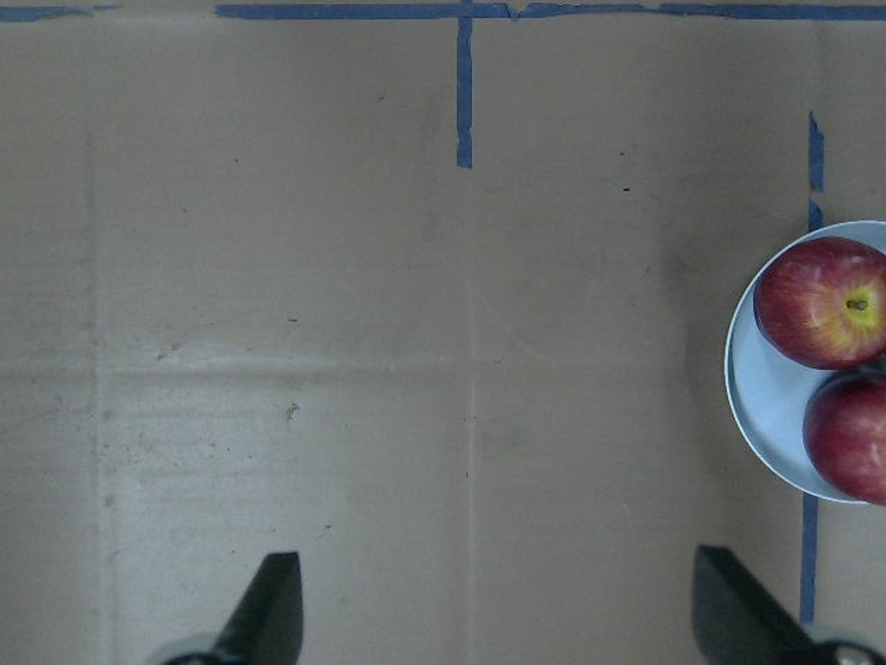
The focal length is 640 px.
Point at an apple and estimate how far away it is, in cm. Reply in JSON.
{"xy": [820, 297], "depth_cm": 35.8}
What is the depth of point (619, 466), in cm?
43.0
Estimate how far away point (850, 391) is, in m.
0.387
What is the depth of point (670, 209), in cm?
42.5
